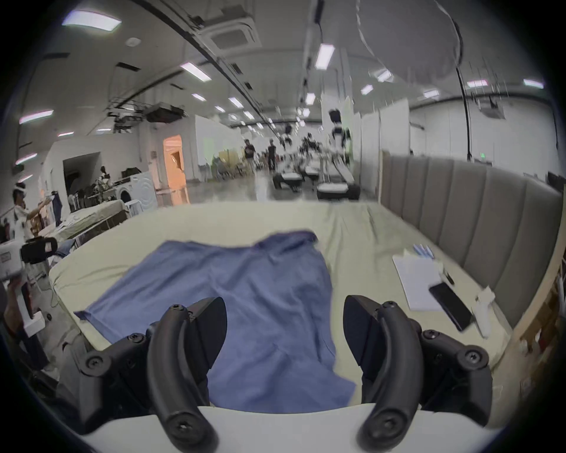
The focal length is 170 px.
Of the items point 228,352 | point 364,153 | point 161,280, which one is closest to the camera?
point 228,352

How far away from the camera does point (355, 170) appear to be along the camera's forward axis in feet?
13.939

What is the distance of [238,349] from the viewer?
23.7 centimetres

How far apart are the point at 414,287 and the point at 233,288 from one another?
18.36 inches

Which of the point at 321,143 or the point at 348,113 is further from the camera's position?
the point at 348,113

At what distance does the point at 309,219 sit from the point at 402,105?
261.8 cm

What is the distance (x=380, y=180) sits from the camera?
1.043m

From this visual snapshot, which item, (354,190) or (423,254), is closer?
(423,254)

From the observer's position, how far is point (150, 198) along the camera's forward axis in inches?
96.32

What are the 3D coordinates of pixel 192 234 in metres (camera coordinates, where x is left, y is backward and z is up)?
(0.408, -0.691, -0.037)

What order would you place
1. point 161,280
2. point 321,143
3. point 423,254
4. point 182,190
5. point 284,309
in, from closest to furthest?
1. point 284,309
2. point 161,280
3. point 423,254
4. point 321,143
5. point 182,190

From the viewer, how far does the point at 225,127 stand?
24.018ft

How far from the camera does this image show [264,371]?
0.192 m

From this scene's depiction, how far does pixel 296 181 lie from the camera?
12.886 feet

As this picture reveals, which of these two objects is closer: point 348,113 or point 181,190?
point 348,113

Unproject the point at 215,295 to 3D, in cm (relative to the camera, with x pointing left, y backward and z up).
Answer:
(15.9, -35.7, -16.4)

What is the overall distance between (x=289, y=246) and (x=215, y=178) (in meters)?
7.617

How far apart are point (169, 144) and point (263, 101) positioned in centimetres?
503.6

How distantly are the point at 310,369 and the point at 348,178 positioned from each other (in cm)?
272.3

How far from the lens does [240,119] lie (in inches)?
283.47

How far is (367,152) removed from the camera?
3.374m

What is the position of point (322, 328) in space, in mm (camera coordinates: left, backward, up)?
(-75, -271, -189)

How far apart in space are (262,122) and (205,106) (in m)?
3.162
